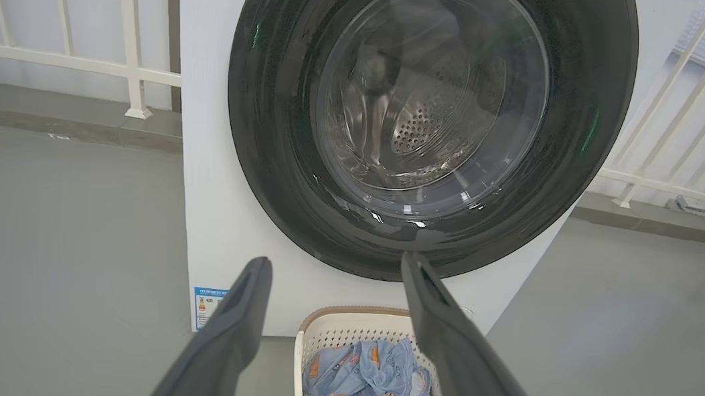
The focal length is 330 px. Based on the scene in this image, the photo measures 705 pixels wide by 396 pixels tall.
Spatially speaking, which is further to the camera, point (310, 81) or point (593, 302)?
point (593, 302)

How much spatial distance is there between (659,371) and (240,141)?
3.521ft

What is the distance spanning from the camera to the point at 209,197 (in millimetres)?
421

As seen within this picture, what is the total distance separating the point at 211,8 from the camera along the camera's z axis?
318 millimetres

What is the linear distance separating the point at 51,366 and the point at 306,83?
561 mm

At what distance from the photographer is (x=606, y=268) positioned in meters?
1.155

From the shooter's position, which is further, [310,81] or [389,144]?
[389,144]

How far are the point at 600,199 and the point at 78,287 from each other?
1992 mm

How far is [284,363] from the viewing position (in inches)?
22.19

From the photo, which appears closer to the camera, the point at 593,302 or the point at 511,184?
the point at 511,184

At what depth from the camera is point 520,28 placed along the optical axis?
376 millimetres

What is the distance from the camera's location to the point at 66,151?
984mm

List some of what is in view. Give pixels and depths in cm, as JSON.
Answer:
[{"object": "door", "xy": [267, 106], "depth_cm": 35.4}]

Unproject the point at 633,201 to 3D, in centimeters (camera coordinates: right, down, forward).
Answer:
(142.4, 1.5, 164.6)

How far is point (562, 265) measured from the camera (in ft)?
3.632

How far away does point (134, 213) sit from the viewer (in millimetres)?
811

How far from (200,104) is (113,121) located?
1013mm

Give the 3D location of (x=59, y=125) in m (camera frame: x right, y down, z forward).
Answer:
(-0.987, -0.246, 1.065)
